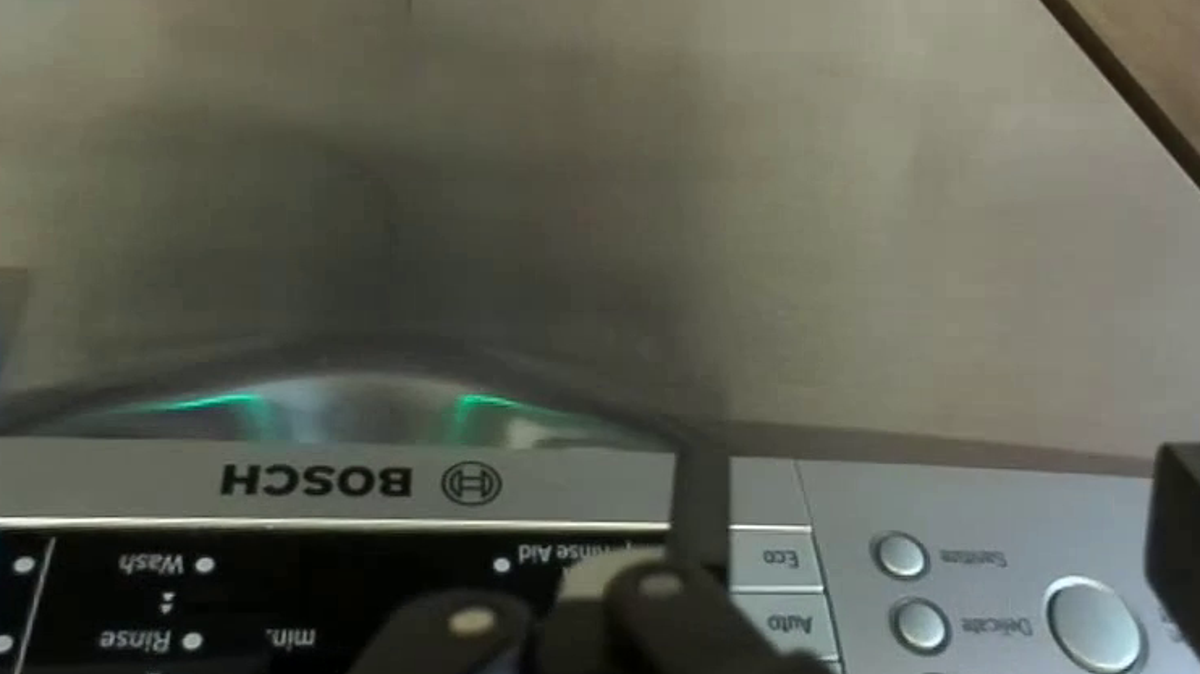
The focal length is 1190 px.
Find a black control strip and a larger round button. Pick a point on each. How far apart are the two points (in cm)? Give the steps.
Black control strip: pixel (257, 647), depth ≈ 20.4 cm
Larger round button: pixel (1097, 626), depth ≈ 25.0 cm
Offset in the image plane ≈ 15.9 cm
Depth offset = 25.0 − 20.4 = 4.6 cm
Total distance = √(offset in the image plane² + depth offset²) = √(15.9² + 4.6²) = 16.6 cm
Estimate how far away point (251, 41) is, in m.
0.375
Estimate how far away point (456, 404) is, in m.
0.271
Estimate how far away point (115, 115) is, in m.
0.327
